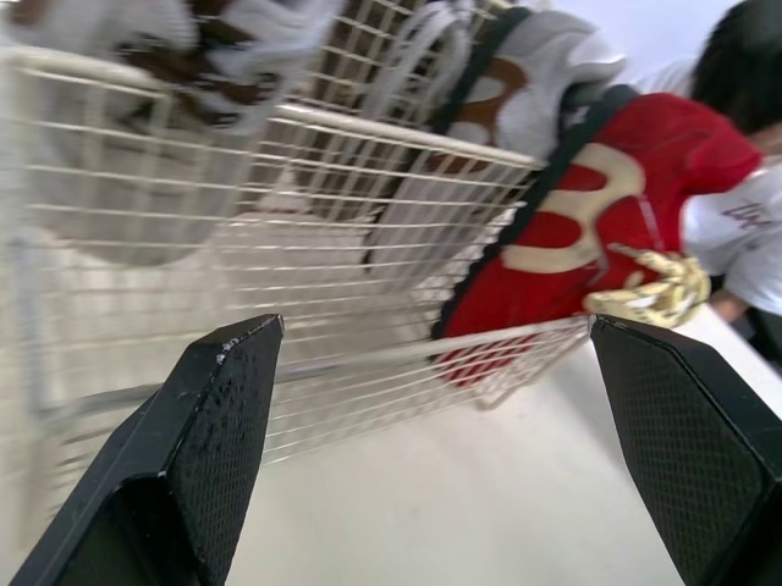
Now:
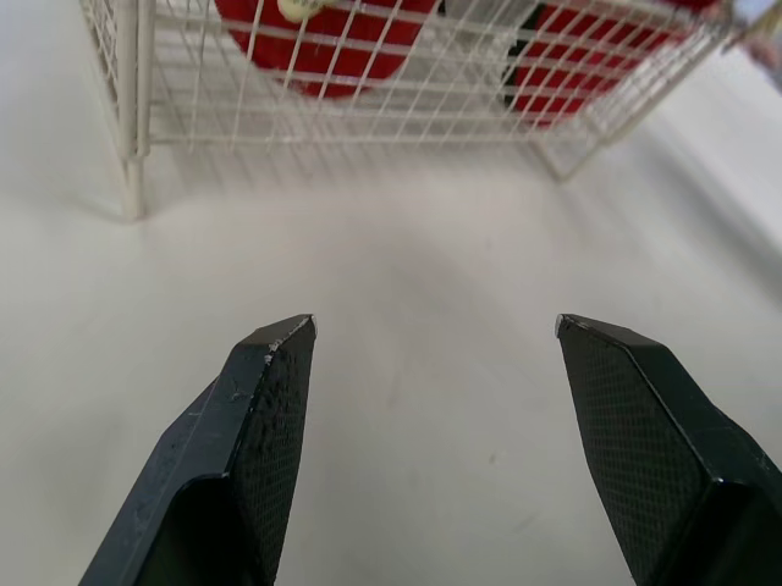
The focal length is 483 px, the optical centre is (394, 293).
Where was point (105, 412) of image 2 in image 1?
out of view
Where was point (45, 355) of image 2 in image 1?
out of view
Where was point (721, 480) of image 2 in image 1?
on the gripper
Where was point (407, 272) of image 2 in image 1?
out of view
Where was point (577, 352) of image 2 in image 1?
on the gripper
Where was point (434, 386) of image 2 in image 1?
out of view
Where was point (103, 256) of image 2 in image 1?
out of view
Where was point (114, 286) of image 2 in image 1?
out of view
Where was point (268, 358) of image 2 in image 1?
on the gripper
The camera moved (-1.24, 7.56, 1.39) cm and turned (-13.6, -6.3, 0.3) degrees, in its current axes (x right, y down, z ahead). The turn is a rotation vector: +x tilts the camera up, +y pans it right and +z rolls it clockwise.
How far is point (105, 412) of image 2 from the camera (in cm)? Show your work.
Same point in image 1: out of view, so can't triangulate
Depth ≈ 11.8 cm
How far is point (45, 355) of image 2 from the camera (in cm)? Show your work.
Same point in image 1: out of view, so can't triangulate
Depth ≈ 11.9 cm
